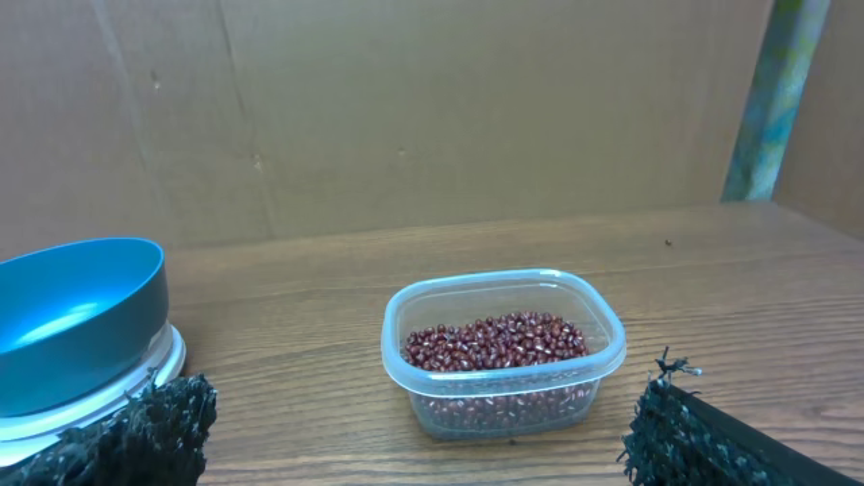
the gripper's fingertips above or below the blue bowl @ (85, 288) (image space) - Below
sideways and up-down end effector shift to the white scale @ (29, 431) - Left by 0.265 meters; down by 0.163 meters
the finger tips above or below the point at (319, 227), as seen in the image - Below
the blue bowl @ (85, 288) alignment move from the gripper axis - Left by 0.311 meters; down by 0.131 meters
